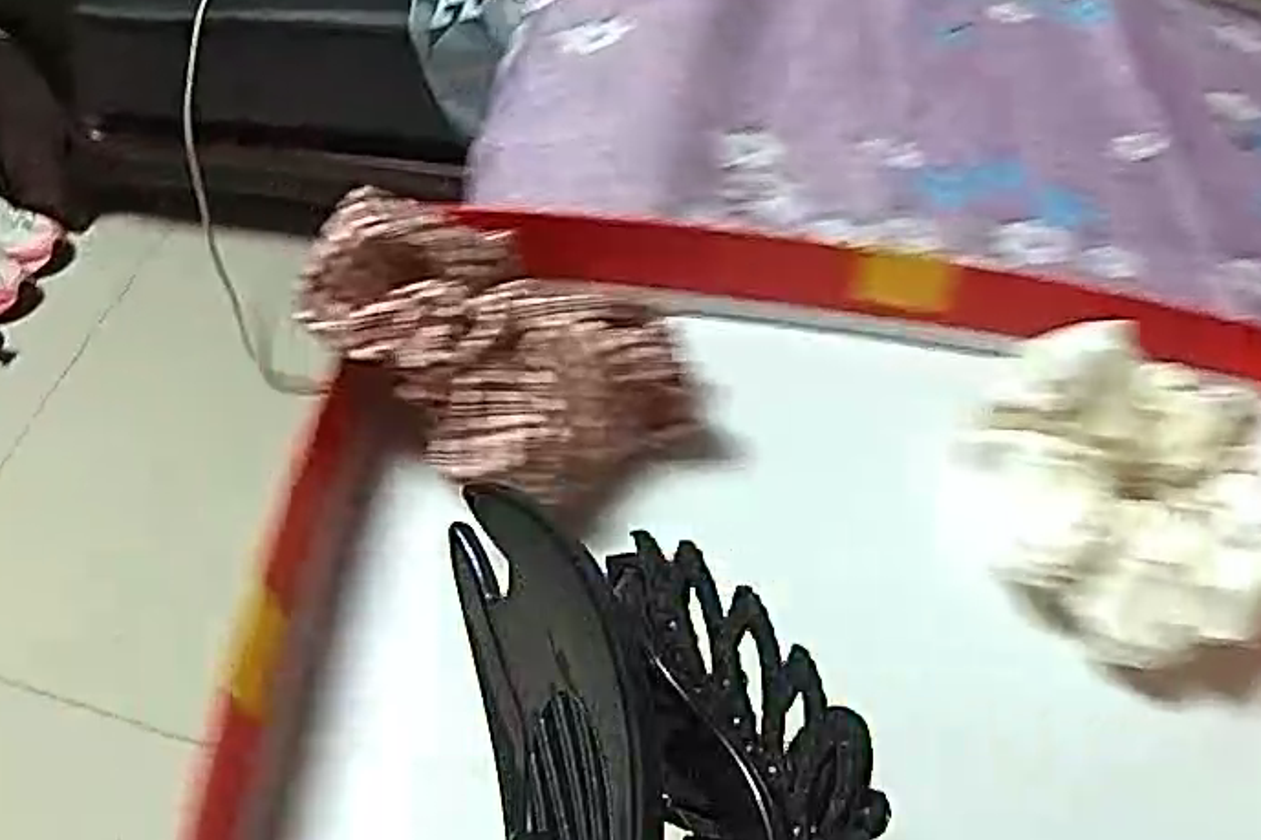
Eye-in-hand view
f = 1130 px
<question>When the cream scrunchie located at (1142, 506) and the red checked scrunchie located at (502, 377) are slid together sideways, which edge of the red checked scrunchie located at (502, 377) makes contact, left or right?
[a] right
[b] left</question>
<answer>a</answer>
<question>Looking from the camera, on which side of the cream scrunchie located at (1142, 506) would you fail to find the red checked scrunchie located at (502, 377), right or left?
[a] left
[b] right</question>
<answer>b</answer>
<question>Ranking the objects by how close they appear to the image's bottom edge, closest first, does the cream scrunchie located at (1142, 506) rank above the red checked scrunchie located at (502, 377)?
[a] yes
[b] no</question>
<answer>a</answer>
